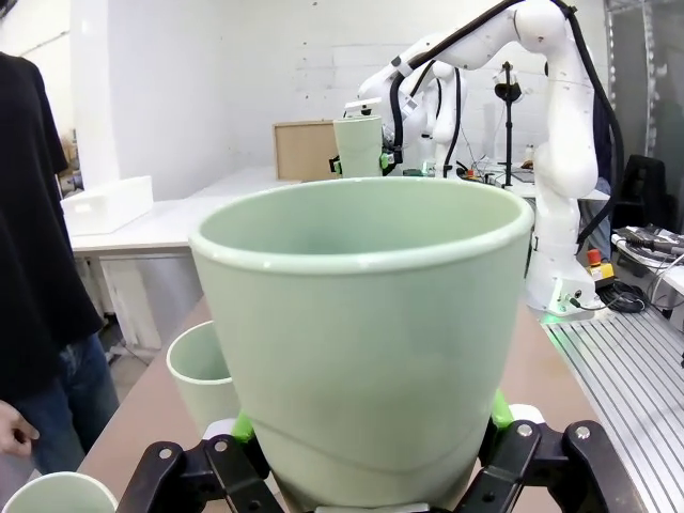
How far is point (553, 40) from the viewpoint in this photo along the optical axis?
21.81 inches

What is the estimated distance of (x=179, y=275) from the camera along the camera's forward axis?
2.311m

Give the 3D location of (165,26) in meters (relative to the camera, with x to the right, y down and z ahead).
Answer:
(-1.104, -1.470, 1.909)

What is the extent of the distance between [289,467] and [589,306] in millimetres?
974

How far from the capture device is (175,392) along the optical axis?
45.8cm

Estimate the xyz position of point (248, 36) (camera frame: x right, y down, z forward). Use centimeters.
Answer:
(-84.4, -201.7, 297.9)

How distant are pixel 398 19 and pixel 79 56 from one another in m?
2.721

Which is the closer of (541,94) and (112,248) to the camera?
(112,248)

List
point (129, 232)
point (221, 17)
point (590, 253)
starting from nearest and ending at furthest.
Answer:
point (590, 253)
point (129, 232)
point (221, 17)

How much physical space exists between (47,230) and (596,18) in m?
4.825

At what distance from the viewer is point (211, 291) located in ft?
0.232

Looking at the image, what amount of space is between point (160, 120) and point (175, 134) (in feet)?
0.666

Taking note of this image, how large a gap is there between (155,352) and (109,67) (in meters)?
1.579

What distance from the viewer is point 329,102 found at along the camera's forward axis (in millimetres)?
3339

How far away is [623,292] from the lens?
88.8 cm

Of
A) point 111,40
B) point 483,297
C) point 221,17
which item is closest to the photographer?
point 483,297

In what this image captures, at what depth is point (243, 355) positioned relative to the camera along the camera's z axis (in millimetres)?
72

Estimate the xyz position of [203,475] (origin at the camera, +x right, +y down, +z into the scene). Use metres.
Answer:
(-0.036, 0.054, 0.085)

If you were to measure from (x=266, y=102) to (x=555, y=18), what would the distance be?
3.115 m

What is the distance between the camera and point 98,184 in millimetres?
1650

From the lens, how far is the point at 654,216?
2238 mm

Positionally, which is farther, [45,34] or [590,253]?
[45,34]

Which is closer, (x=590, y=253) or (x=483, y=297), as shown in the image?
(x=483, y=297)
